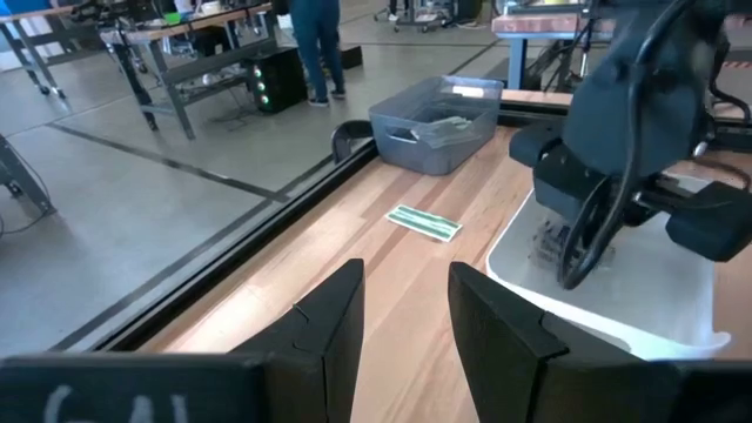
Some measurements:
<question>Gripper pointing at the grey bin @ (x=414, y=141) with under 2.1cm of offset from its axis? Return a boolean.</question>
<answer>False</answer>
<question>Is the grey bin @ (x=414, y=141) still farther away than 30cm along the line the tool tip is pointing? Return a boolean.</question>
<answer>True</answer>
